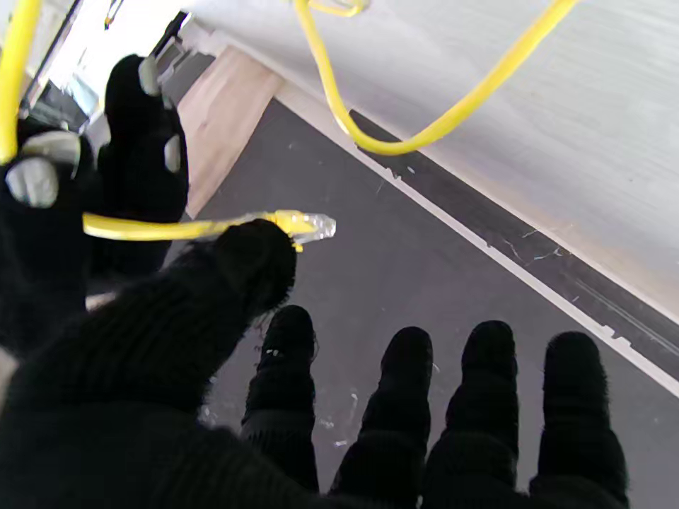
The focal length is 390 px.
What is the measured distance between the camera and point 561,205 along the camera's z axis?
348 millimetres

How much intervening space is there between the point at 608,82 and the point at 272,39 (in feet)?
1.357

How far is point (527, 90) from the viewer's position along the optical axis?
0.706 feet

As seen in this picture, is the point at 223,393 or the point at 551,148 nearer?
the point at 551,148

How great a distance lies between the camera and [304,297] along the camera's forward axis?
617 mm

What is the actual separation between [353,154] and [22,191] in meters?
0.543

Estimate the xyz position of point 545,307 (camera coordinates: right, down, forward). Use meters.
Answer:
(0.247, 0.063, 0.452)

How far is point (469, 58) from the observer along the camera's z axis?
0.736 ft

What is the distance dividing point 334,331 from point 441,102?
0.369 m

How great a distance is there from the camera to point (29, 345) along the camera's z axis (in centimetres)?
12.1

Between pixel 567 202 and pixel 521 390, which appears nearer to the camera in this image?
pixel 567 202

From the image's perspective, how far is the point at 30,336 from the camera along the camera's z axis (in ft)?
0.394

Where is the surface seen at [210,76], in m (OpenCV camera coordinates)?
(-0.250, -0.345, 0.759)

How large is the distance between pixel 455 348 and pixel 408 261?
0.133 m

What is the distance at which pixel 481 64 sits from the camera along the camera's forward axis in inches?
8.78

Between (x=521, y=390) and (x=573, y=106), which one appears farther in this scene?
(x=521, y=390)

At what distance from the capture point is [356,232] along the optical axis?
23.20 inches
